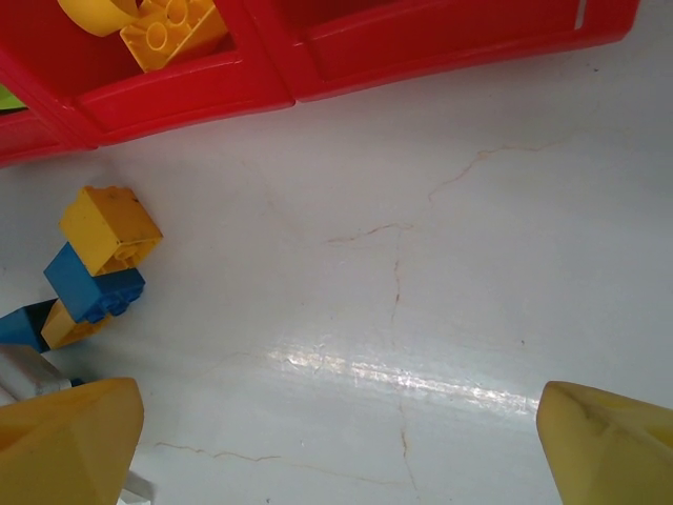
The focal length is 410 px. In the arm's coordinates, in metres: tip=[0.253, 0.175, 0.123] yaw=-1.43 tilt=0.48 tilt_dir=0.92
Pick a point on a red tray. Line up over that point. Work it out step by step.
Red tray: at (330, 47)
Going straight down, the gripper lands at: (420, 295)
Offset right in the picture ≈ -0.028 m
Offset up in the picture ≈ 0.101 m
Picture right, in the arm's axes = (cos(yaw), sin(yaw)) = (cos(-1.43), sin(-1.43)) = (0.140, -0.990)
Picture up, in the arm's axes = (-sin(yaw), cos(yaw)) = (0.990, 0.140)
Move = offset right × picture right + offset up × picture up = -0.028 × (0.140, -0.990) + 0.101 × (0.990, 0.140) = (0.096, 0.042) m
Target = tip + move = (0.253, 0.175) + (0.096, 0.042) = (0.349, 0.217) m
Length of the move = √(0.096² + 0.042²) = 0.105 m
Already lined up (within 0.02 m)? 0.105 ≥ 0.02, so no
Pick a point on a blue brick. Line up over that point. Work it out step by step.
Blue brick: at (89, 297)
Going straight down, the gripper lands at: (420, 295)
Offset right in the picture ≈ -0.181 m
Offset up in the picture ≈ -0.011 m
Picture right, in the arm's axes = (cos(yaw), sin(yaw)) = (cos(-1.43), sin(-1.43)) = (0.140, -0.990)
Picture up, in the arm's axes = (-sin(yaw), cos(yaw)) = (0.990, 0.140)
Move = offset right × picture right + offset up × picture up = -0.181 × (0.140, -0.990) + (-0.011) × (0.990, 0.140) = (-0.036, 0.178) m
Target = tip + move = (0.253, 0.175) + (-0.036, 0.178) = (0.217, 0.353) m
Length of the move = √((-0.036)² + 0.178²) = 0.182 m
Already lined up (within 0.02 m)? 0.182 ≥ 0.02, so no
